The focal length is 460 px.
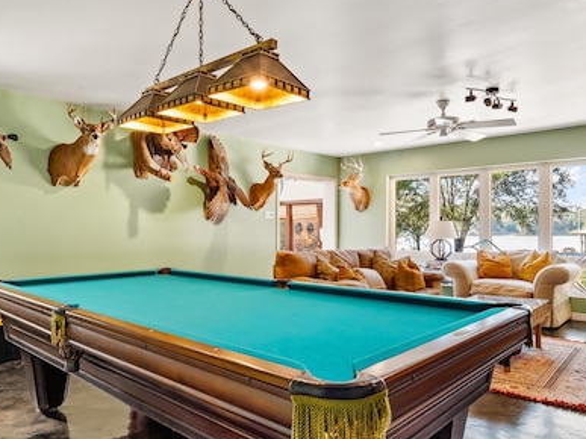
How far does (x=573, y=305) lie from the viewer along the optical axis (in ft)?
20.7

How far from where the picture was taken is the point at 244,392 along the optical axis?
3.63ft

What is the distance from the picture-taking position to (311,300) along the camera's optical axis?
7.75ft

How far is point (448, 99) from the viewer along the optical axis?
16.1 ft

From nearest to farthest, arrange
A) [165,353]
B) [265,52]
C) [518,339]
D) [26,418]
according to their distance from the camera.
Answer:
[165,353] < [518,339] < [265,52] < [26,418]

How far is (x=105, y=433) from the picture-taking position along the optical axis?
2.50 m

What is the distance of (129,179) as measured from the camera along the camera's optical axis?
5220 millimetres

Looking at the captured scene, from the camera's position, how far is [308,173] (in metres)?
7.93

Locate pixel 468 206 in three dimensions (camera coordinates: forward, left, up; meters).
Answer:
(7.38, -2.64, 0.18)

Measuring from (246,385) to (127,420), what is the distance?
2.00 metres

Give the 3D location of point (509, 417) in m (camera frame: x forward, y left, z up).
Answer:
(2.98, -1.34, -1.24)

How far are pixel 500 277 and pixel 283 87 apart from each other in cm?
499

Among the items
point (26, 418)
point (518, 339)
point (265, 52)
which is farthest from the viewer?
point (26, 418)

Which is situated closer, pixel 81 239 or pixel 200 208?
pixel 81 239

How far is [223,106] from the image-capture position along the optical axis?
253cm

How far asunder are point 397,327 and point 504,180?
604 centimetres

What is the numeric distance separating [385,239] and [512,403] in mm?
4896

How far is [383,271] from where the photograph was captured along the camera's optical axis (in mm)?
5972

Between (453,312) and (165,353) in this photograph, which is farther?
(453,312)

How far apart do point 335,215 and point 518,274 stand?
3.29 meters

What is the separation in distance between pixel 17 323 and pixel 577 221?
667cm

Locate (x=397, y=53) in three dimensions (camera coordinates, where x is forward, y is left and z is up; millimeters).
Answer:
(3678, -773, 1251)

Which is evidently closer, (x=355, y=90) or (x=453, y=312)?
(x=453, y=312)
